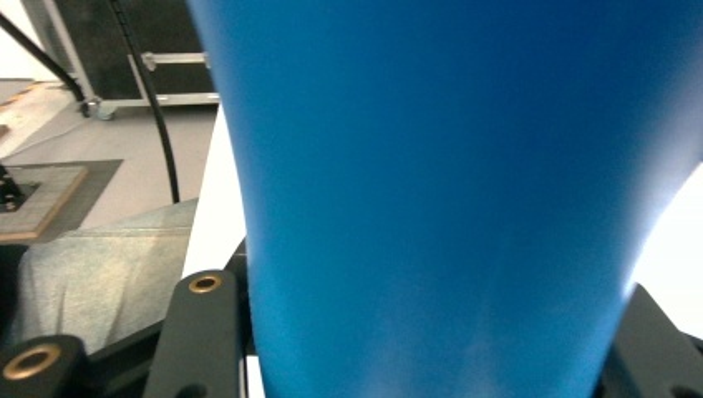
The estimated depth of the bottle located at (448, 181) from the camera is 0.04 metres.
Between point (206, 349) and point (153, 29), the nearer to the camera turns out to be point (206, 349).
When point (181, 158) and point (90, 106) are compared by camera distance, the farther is point (90, 106).
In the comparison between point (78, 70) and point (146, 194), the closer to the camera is point (146, 194).
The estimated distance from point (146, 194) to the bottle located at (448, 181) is 1.68 metres.
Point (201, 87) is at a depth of 1.97 metres.
